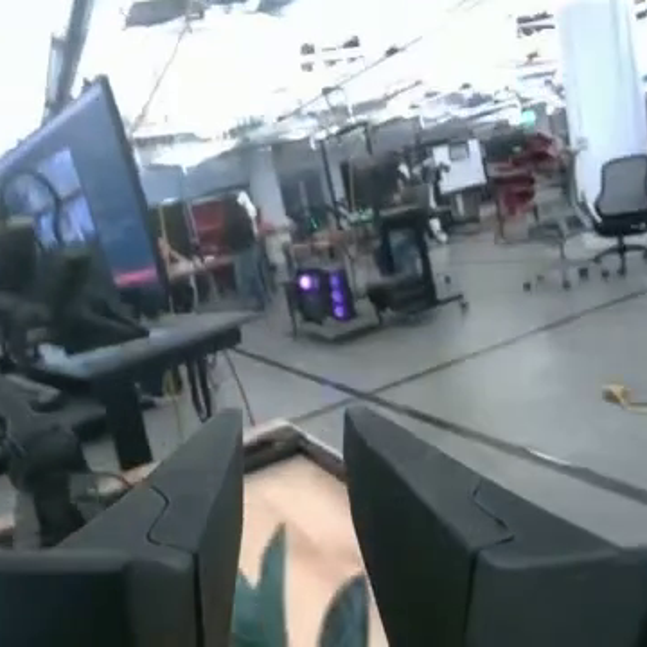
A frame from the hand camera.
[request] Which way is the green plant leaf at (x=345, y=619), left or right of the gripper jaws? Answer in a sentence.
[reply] The green plant leaf at (x=345, y=619) lies to the gripper's right.
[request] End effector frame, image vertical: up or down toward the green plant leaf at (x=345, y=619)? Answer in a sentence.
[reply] In the wrist camera frame, the gripper points at the green plant leaf at (x=345, y=619) by going down.
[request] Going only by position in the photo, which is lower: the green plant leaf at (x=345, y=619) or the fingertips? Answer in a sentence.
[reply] The green plant leaf at (x=345, y=619) is lower in the photo.
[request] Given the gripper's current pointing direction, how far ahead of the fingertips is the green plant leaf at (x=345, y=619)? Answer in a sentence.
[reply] The gripper's remaining advance to be level with the green plant leaf at (x=345, y=619) is 109 mm.
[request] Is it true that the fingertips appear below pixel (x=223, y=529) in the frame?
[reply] No.
